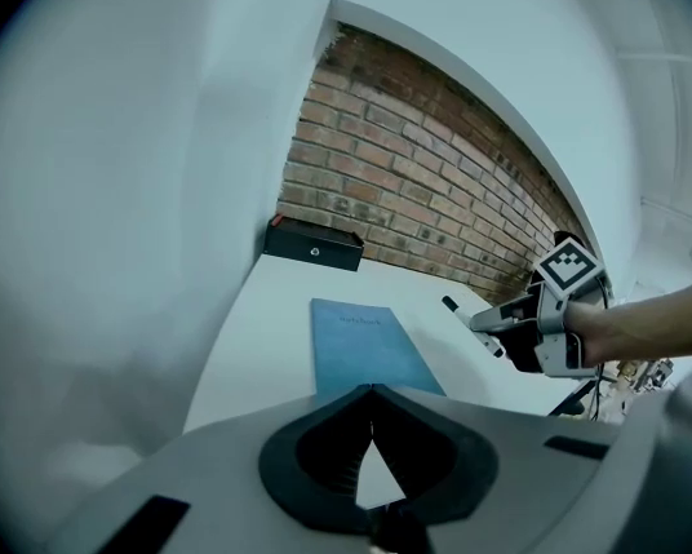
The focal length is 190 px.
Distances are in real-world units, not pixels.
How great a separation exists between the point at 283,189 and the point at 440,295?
0.571m

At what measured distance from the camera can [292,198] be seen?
0.556 metres

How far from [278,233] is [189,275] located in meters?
0.266

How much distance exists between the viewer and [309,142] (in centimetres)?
49.9

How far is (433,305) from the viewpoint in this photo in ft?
1.564

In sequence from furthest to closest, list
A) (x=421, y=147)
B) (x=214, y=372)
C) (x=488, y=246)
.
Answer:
(x=488, y=246)
(x=421, y=147)
(x=214, y=372)

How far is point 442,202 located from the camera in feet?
2.098

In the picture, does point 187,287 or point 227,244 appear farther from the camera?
point 227,244

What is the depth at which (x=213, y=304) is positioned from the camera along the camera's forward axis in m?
0.279

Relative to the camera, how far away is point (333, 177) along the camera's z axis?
1.811ft

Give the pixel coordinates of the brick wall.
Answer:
(403, 207)

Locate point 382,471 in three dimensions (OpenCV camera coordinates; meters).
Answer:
(0.027, 0.168, 0.121)

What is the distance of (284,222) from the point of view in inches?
20.18

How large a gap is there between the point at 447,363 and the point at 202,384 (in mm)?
331

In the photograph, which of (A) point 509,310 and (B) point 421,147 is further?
(B) point 421,147

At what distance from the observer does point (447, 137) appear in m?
0.542

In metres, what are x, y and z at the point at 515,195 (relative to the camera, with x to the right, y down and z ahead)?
(0.762, -0.391, 0.674)

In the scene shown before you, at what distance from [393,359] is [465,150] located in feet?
2.468
